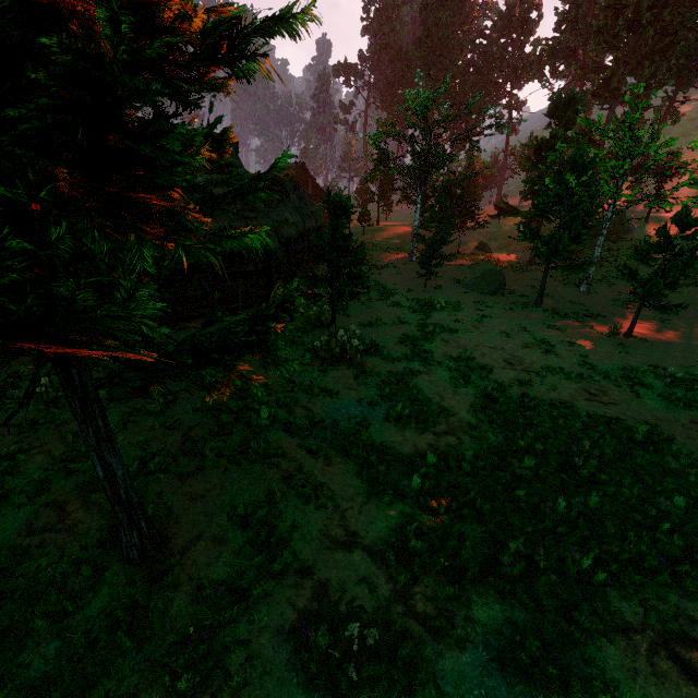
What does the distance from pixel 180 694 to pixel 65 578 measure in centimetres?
287

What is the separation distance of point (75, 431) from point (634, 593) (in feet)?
39.1

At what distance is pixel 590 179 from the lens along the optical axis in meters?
19.1

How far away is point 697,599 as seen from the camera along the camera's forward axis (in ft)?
18.1

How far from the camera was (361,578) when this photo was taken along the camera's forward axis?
18.2ft

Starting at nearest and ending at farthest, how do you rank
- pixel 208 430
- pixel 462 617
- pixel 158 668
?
pixel 158 668 → pixel 462 617 → pixel 208 430

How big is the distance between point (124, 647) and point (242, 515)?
2258 millimetres

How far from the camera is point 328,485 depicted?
7195mm

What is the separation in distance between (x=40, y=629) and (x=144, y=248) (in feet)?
19.9

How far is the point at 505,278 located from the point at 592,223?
6298 millimetres

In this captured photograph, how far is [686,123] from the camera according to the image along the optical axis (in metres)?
59.9

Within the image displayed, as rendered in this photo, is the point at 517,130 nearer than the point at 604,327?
No

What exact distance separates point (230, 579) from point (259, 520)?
103cm

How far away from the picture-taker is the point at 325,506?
6.66 meters

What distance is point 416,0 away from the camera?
6812 cm

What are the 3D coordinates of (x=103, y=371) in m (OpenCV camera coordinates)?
(-8.23, 0.75, 11.68)

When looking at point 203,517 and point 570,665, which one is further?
point 203,517

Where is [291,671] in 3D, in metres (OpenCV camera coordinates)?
(-0.74, 4.14, 4.49)

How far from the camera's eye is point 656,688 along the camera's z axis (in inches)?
177

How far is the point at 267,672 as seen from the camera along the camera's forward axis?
447 centimetres

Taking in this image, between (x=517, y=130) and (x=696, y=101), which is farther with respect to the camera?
(x=696, y=101)

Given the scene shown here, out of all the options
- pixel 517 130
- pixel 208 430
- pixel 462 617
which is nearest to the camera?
pixel 462 617

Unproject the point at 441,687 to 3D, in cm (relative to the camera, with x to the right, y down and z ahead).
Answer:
(117, 429, 442)
